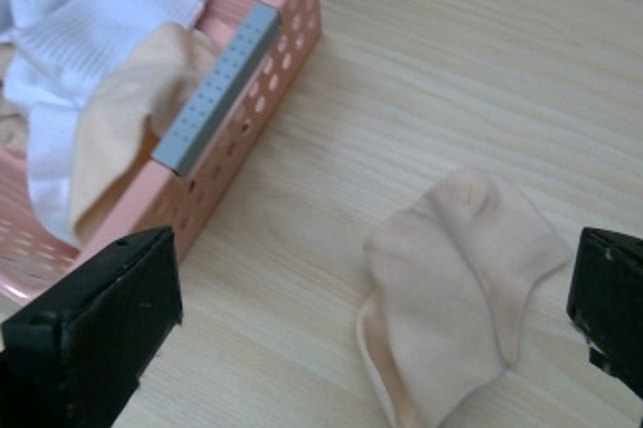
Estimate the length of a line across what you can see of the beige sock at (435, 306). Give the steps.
Real size ~ 12.3 cm
Edge pixels: (371, 377), (528, 204)
Size in the image = sqrt((528 - 371)**2 + (377 - 204)**2) = 234 px
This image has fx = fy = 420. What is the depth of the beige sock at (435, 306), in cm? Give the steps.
Depth = focal length * real size / size in the image = 420 * 12.3 / 234 = 22.1 cm
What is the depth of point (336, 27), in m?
0.264
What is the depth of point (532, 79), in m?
0.245
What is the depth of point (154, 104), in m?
0.167
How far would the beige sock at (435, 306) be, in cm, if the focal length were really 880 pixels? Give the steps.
Depth = focal length * real size / size in the image = 880 * 12.3 / 234 = 46.3 cm
